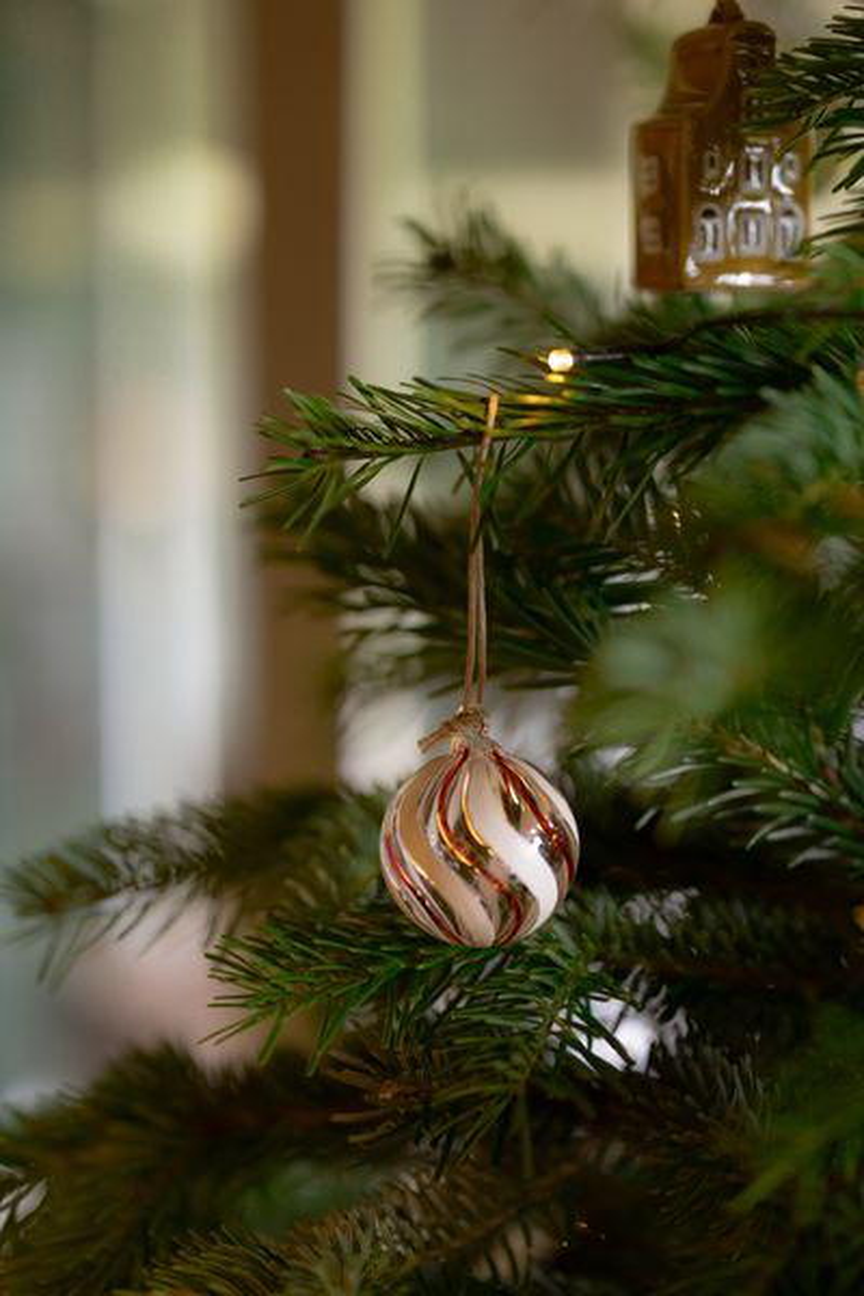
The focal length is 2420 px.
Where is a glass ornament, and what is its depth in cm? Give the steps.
Pixel: (478, 843)
Opposite edges: (459, 716), (491, 945)
Size in the image = sqrt((491 - 459)^2 + (945 - 716)^2) = 231 px
True size ≈ 6.5 cm
Distance = focal length * true size / size in the image = 2420 * 6.5 / 231 = 68.1 cm
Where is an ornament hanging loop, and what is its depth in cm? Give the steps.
Pixel: (476, 610)
Opposite edges: (463, 739), (493, 394)
Size in the image = sqrt((493 - 463)^2 + (739 - 394)^2) = 346 px
True size ≈ 10.1 cm
Distance = focal length * true size / size in the image = 2420 * 10.1 / 346 = 70.6 cm
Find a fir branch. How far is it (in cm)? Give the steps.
Pixel: (424, 1014)
Opposite edges: (212, 957), (623, 1057)
Size in the image = sqrt((623 - 212)^2 + (1057 - 957)^2) = 423 px
True size ≈ 12.1 cm
Distance = focal length * true size / size in the image = 2420 * 12.1 / 423 = 69.2 cm
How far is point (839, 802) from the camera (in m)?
0.685
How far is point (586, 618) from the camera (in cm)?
78.5
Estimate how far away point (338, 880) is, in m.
0.791
